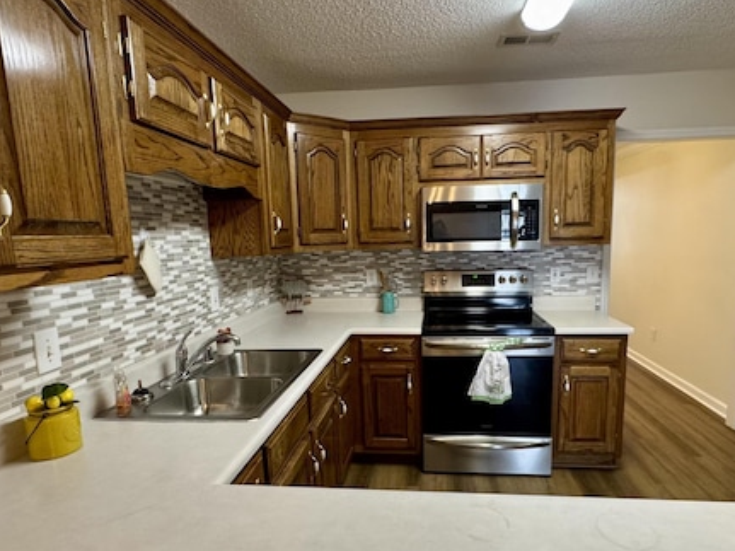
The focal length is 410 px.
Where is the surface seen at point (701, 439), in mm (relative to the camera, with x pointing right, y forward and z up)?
(2289, 2584, -1123)

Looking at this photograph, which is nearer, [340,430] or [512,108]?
[340,430]

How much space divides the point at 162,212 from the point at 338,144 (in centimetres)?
118

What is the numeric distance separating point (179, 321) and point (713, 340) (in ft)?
12.2

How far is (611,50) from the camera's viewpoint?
2.24m

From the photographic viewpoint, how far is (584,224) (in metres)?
2.44

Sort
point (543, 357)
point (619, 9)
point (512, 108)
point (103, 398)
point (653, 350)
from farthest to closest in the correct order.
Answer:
point (653, 350)
point (512, 108)
point (543, 357)
point (619, 9)
point (103, 398)

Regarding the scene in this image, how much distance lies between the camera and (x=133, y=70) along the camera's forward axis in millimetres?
1171

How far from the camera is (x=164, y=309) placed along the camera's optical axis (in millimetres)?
1836

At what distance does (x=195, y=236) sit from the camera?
83.2 inches

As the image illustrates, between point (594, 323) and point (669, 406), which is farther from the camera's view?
point (669, 406)

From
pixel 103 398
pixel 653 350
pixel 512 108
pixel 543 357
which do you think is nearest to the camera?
pixel 103 398

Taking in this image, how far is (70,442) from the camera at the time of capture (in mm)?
1122

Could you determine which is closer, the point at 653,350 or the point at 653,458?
the point at 653,458

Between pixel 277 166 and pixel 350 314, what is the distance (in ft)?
3.71

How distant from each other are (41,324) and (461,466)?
2119 millimetres

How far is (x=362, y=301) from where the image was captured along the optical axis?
3026 millimetres

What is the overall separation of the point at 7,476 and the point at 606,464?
273 centimetres

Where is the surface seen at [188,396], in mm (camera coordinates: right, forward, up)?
(-741, 1742, -514)

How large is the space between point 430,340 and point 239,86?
157 cm

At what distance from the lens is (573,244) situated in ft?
8.06

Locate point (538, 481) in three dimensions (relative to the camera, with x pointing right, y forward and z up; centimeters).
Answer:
(100, 225, -120)

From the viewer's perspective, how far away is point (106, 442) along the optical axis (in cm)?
117
